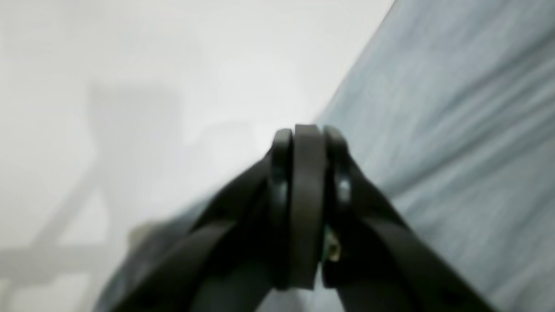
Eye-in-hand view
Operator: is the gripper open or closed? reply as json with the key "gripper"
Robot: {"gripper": "closed"}
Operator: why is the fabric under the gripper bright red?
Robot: it isn't, it's grayish blue
Operator: The spot at [157, 286] — depth in centimeters?
Robot: About 6.6 centimeters.
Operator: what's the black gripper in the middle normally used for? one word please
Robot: grasping
Operator: I want to know how far the spot at [183, 147] is from the camera. Answer in centimeters.
Robot: I'd estimate 19.5 centimeters.
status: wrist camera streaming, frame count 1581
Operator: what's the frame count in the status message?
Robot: 1581 frames
Operator: How much distance separates the camera from the spot at [542, 136] in centimeters?
Robot: I'd say 22.7 centimeters.
